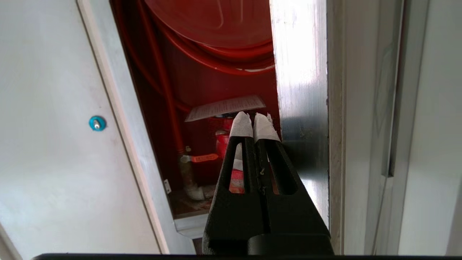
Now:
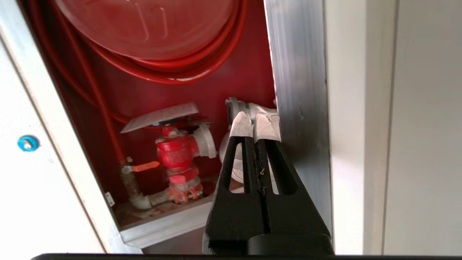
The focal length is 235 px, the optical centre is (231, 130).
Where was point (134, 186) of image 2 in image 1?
[190, 176]
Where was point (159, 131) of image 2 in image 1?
[221, 123]
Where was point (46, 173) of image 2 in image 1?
[109, 153]
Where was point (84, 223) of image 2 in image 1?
[138, 204]
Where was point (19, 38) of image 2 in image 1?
[103, 21]
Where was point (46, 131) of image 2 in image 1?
[113, 113]
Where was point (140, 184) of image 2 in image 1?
[195, 175]
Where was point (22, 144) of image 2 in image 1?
[92, 124]
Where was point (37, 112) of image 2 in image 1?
[107, 95]
